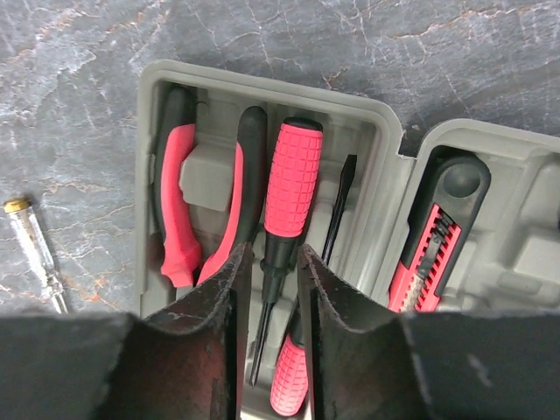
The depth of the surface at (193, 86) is 16.8cm.
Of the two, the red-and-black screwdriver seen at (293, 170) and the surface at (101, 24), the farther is the surface at (101, 24).
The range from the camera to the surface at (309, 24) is 15.7cm.
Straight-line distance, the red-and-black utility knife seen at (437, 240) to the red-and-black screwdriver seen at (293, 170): 7.4cm.
